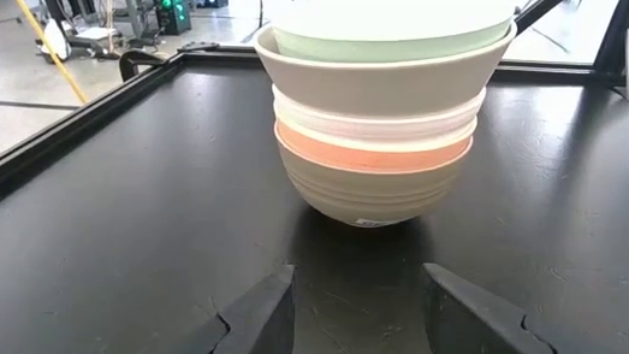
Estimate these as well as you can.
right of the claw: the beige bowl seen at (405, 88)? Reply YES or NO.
YES
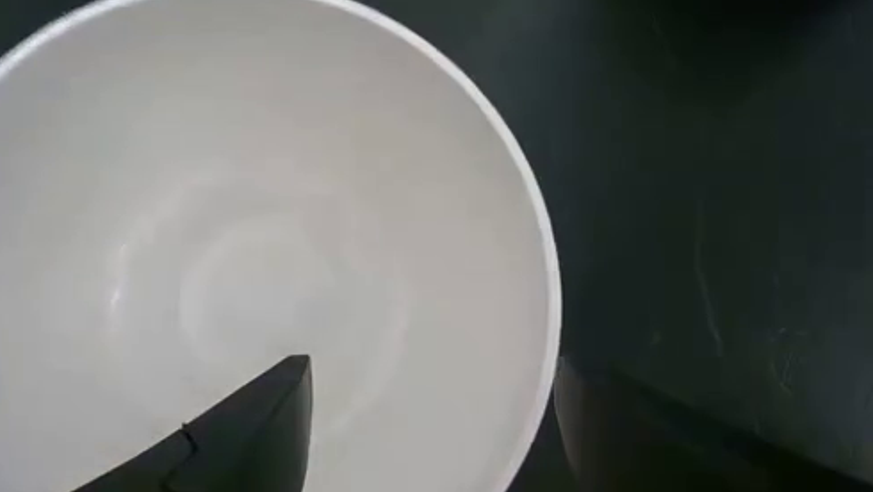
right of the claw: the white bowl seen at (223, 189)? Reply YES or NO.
NO
